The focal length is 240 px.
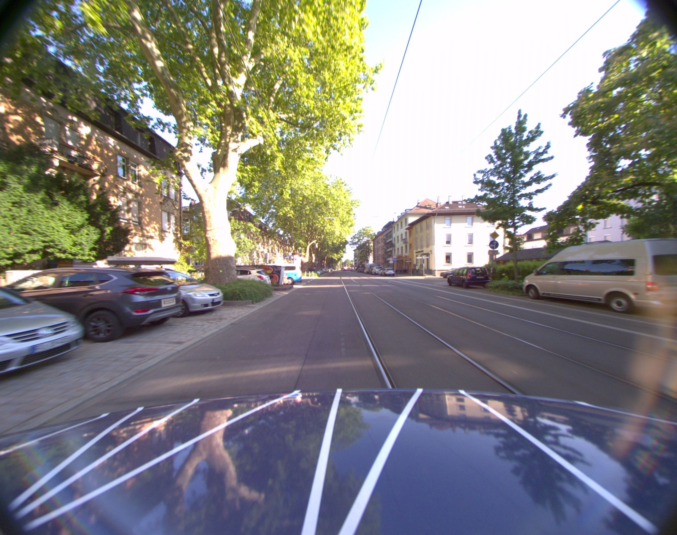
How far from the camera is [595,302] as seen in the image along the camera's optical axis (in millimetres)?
8468

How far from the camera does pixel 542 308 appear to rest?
30.2 ft

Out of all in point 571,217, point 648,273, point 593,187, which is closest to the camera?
point 648,273

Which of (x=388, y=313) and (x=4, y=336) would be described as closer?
(x=4, y=336)

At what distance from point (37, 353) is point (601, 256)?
1490 cm

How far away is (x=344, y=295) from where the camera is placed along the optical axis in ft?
45.3

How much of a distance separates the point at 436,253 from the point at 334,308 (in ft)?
106

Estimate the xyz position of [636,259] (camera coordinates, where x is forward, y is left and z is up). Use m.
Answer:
(7.54, -9.42, 0.33)

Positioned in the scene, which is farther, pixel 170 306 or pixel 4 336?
pixel 170 306

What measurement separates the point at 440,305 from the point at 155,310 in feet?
31.3

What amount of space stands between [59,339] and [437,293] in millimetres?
14773

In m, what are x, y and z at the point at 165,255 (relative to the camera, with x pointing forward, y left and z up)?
(24.14, 17.66, 1.48)

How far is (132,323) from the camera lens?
5.25 m

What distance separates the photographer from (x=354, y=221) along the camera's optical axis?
4824cm

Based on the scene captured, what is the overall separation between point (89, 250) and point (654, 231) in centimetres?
3238

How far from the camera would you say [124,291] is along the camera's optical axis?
17.5ft

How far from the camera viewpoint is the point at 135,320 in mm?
5311

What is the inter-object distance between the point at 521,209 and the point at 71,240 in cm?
2315

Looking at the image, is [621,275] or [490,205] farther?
[490,205]

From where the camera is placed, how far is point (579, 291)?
910 cm

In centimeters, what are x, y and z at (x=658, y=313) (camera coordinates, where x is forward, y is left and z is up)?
(801, -1073, -144)

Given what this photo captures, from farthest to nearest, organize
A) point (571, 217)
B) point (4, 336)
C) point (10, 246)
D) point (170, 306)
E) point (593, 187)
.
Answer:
point (571, 217) → point (593, 187) → point (10, 246) → point (170, 306) → point (4, 336)

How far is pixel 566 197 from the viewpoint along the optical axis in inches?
535
